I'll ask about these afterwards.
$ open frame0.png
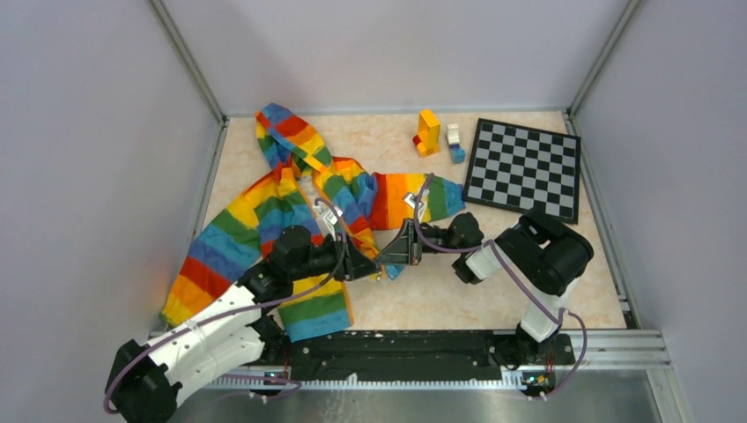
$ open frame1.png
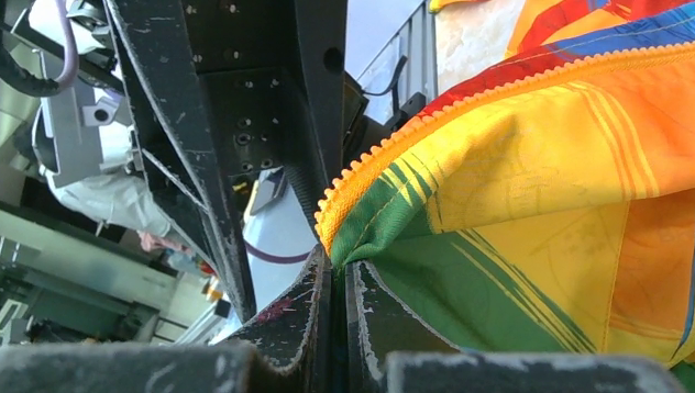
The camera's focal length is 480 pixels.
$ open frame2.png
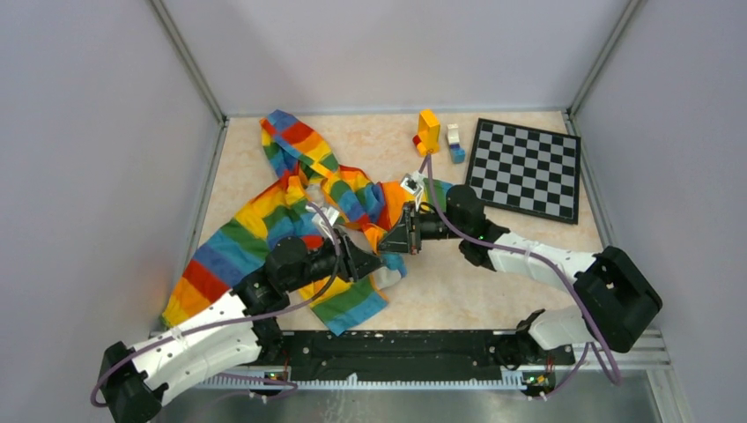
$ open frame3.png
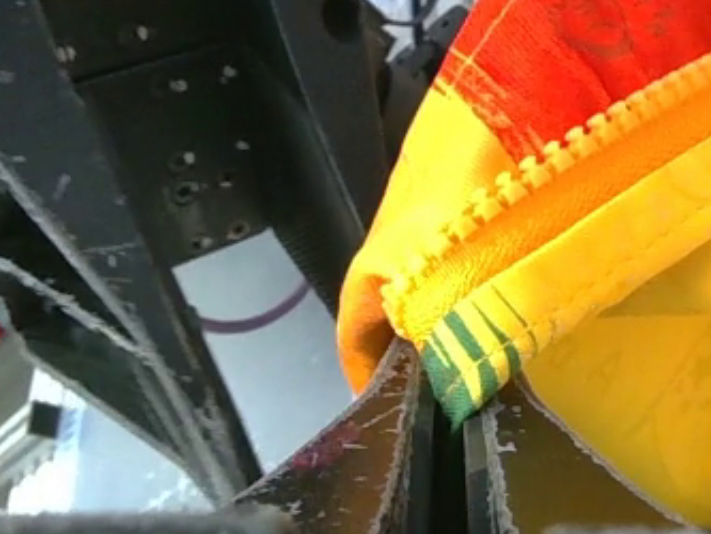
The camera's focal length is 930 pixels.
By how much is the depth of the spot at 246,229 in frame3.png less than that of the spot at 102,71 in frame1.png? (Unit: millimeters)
280 millimetres
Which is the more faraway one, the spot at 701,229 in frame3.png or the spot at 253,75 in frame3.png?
the spot at 253,75 in frame3.png
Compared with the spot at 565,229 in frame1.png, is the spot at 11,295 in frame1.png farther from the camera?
yes
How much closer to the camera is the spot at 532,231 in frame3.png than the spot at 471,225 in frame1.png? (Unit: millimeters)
39 millimetres
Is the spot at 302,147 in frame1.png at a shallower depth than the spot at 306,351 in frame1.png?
no
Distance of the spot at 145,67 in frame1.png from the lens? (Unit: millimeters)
around 144 millimetres
